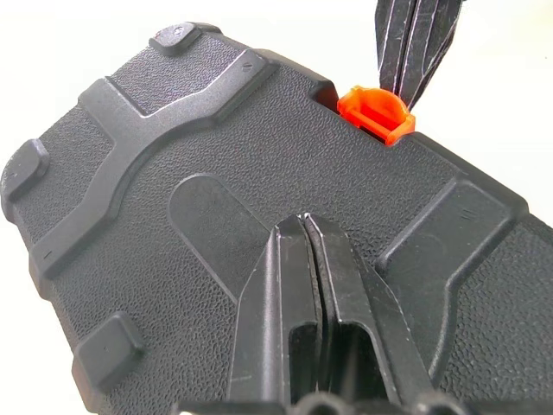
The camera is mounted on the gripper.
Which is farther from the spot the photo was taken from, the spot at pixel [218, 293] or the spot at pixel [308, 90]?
The spot at pixel [308, 90].
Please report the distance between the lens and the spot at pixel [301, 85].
It's roughly 14.2 centimetres from the lens.
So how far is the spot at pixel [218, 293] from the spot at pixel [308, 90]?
approx 8.7 centimetres
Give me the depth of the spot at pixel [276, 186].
About 12.3 centimetres.
